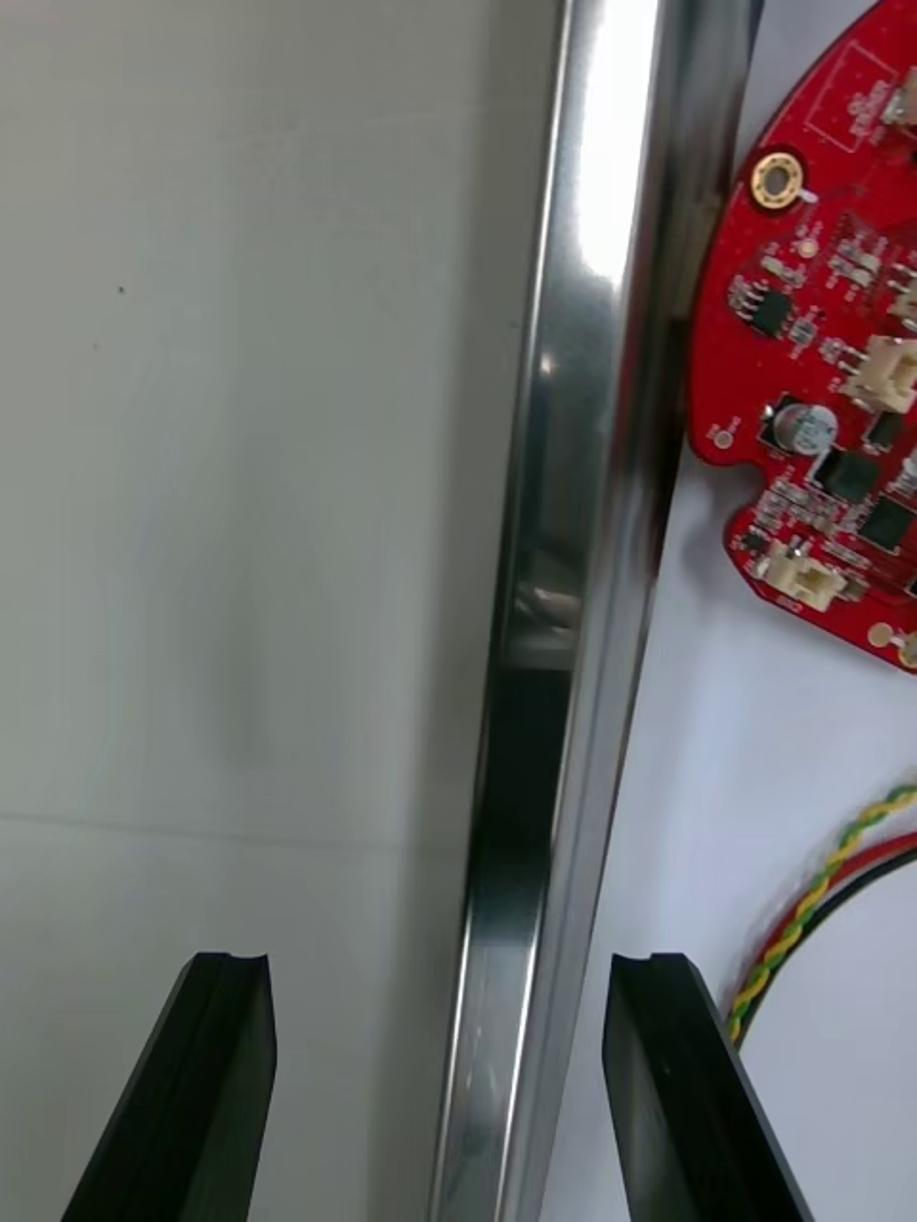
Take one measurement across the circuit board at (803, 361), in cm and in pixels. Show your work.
Real span ~ 6.7 cm
Endpoints: (803, 81), (803, 617)
Span in the image = 617 - 81 = 536 px
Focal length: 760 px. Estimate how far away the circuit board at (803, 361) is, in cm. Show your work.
Depth = focal length * real span / span in the image = 760 * 6.7 / 536 = 9.5 cm
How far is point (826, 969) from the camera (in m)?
0.131
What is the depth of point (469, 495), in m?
0.116
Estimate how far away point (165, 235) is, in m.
0.109
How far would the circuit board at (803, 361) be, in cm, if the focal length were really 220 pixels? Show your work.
Depth = focal length * real span / span in the image = 220 * 6.7 / 536 = 2.8 cm
